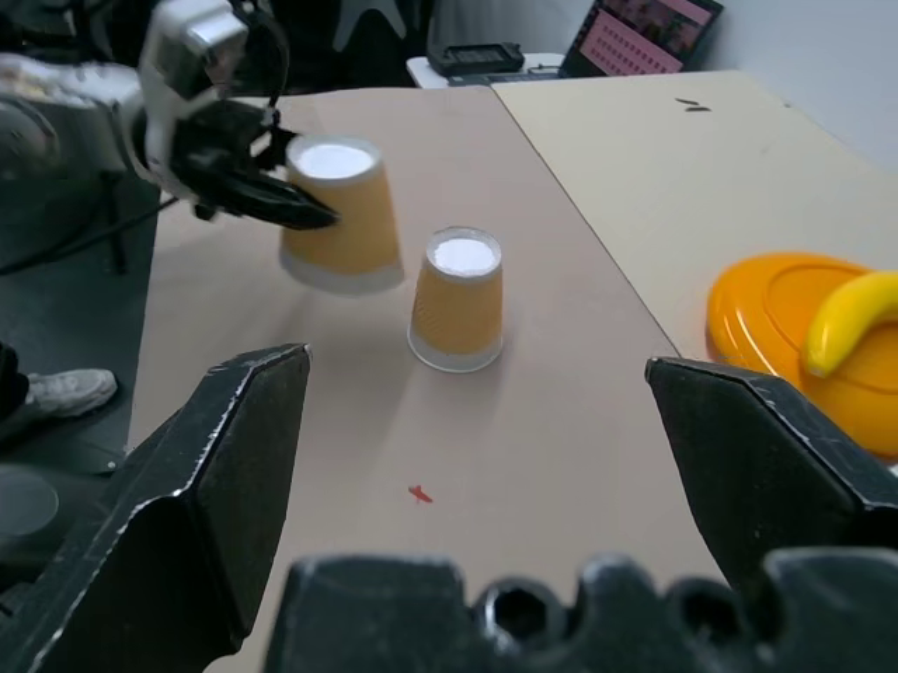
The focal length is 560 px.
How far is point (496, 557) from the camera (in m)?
0.31
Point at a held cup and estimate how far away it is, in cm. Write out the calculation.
Position in the image: (340, 205)
Opposite edges: (342, 138), (342, 293)
Apparent span = 293 - 138 = 155 px
Real span: about 10.4 cm
Distance = focal length * real span / apparent span = 560 * 10.4 / 155 = 37.6 cm
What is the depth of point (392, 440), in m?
0.36
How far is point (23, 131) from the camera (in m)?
0.32
